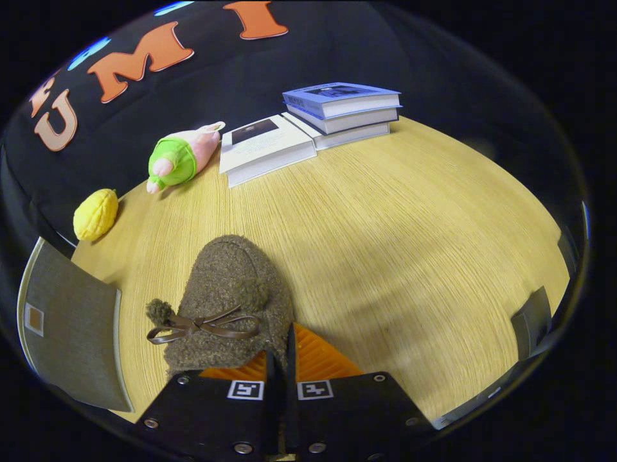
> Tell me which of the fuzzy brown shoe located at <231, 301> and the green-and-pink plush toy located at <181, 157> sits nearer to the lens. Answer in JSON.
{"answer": "fuzzy brown shoe"}
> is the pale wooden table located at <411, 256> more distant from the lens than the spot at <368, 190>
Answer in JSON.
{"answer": false}
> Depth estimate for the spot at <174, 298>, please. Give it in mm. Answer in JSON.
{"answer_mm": 203}
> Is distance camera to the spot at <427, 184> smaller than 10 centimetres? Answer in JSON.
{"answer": false}
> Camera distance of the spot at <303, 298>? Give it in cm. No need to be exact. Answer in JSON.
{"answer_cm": 18}
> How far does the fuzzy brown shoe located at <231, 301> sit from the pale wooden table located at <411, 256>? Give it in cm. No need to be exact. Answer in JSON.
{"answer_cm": 17}
